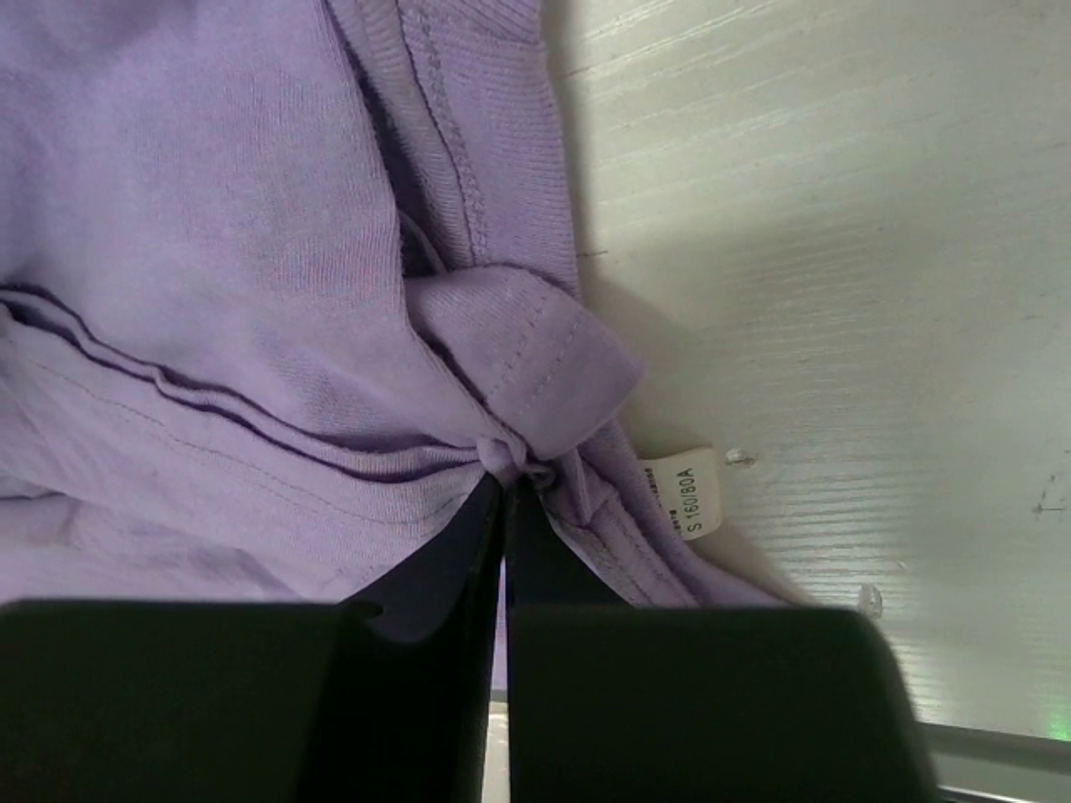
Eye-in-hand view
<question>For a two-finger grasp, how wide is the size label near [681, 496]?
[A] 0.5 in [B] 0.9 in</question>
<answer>A</answer>
